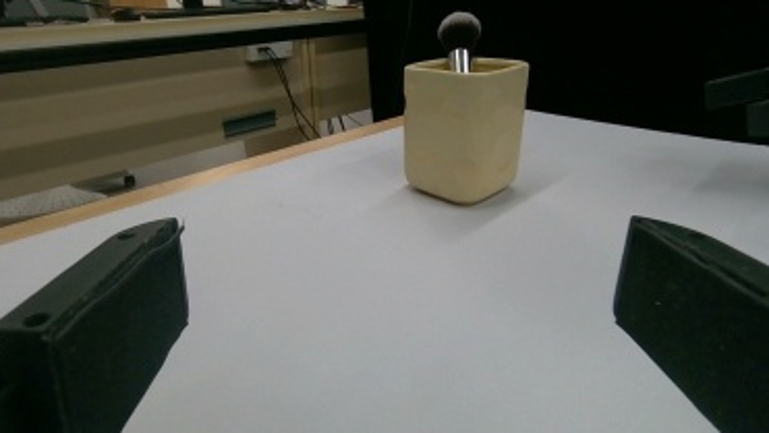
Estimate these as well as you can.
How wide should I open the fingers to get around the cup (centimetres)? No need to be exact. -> 9 cm.
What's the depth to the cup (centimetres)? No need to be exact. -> 34 cm.
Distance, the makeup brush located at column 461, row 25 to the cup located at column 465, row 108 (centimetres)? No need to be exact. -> 8 cm.
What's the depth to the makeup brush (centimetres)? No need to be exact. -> 37 cm.
